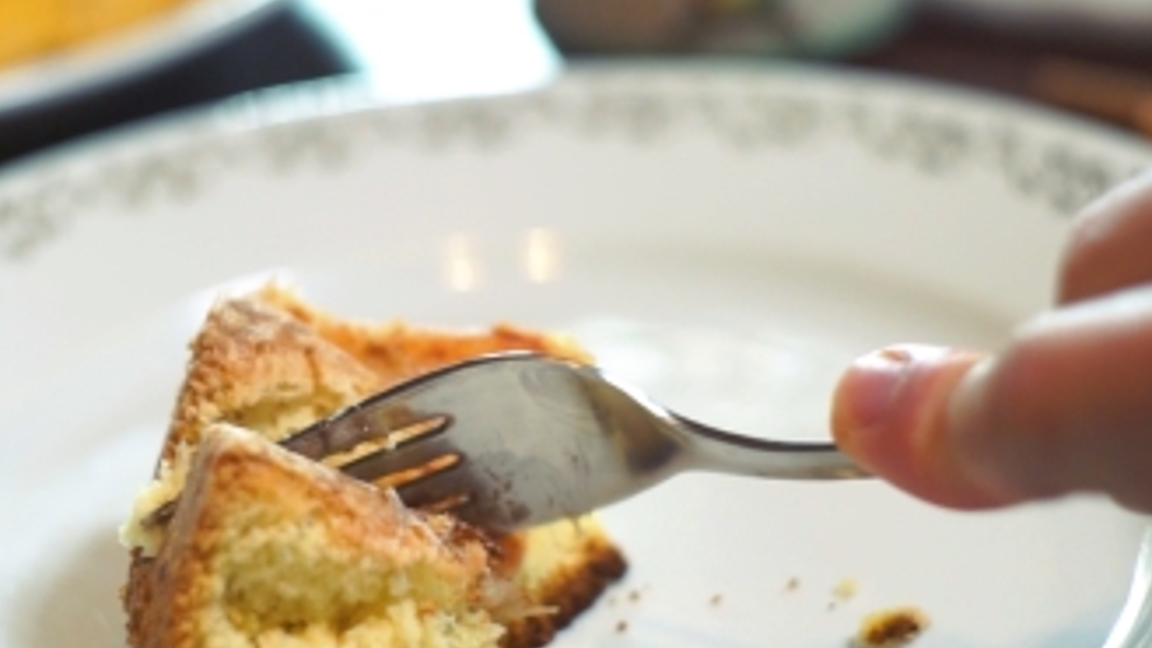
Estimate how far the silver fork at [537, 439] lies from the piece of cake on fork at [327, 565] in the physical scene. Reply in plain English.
Around 4.7 cm.
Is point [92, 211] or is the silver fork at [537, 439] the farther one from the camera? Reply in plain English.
Point [92, 211], it's more distant.
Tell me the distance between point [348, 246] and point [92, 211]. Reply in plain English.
Estimated: 5.0 cm.
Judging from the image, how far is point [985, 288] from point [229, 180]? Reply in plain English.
It comes to 15.0 cm.
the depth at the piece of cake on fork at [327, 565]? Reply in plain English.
Roughly 45.2 cm from the viewpoint.
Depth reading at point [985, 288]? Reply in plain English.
Point [985, 288] sits about 57.3 cm away.
